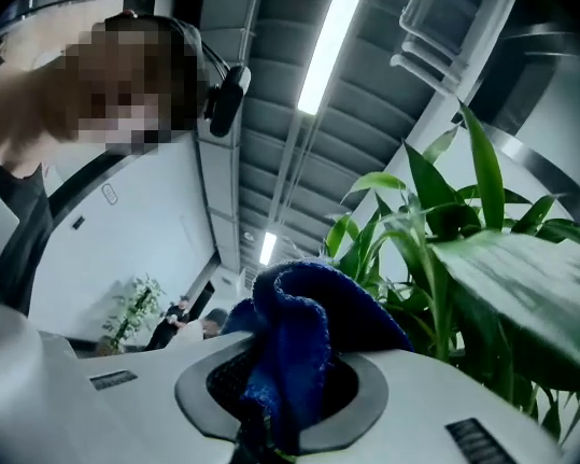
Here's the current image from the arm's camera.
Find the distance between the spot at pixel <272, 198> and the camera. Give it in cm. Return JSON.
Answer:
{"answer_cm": 290.6}
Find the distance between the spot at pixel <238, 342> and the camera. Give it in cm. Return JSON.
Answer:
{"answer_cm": 7.5}
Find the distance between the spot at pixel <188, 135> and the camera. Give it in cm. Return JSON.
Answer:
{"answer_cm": 226.3}
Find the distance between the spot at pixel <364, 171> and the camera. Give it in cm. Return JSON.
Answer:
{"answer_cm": 207.2}
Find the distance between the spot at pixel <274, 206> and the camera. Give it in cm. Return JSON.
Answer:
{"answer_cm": 300.5}
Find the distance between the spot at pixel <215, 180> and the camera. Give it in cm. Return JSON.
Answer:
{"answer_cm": 252.4}
